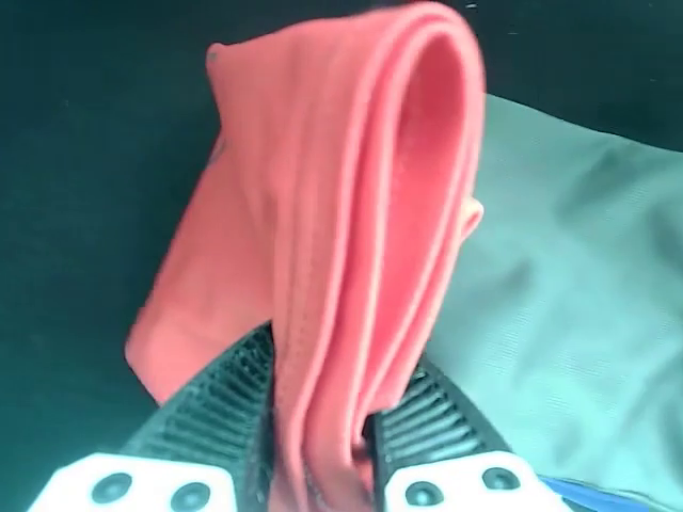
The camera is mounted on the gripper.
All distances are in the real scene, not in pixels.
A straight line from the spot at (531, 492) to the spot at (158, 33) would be 25.1cm long.
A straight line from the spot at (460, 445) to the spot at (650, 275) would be 16.4cm long.
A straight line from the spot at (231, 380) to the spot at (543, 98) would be 23.3cm long.
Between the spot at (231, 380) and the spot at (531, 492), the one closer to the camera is the spot at (531, 492).
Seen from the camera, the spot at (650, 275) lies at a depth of 20.6cm.
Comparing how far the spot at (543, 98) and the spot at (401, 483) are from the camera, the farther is the spot at (543, 98).
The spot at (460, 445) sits 8.6cm from the camera.
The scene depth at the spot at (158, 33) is 23.8cm.
